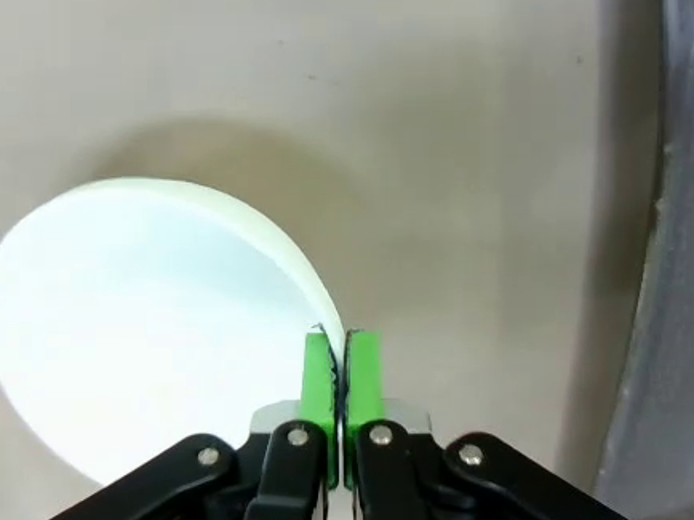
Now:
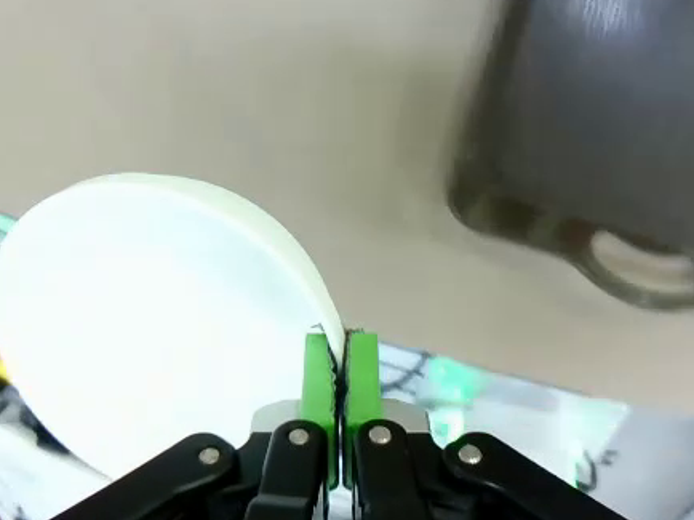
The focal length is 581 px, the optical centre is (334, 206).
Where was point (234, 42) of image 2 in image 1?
hidden
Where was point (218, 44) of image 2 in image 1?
hidden
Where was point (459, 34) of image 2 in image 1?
[546, 424]
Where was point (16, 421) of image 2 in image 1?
out of view
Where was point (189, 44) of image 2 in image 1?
hidden
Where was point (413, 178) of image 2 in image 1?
out of view
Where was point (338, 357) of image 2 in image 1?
on the gripper
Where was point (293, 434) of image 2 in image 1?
on the gripper
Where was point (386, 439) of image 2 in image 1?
on the gripper
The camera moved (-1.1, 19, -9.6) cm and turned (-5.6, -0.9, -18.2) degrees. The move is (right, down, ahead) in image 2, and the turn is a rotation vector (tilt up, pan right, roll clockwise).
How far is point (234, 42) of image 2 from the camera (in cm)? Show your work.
Same point in image 1: hidden, so can't triangulate
Depth ≈ 35.2 cm
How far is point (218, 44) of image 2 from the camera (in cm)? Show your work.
Same point in image 1: hidden, so can't triangulate
Depth ≈ 35.5 cm
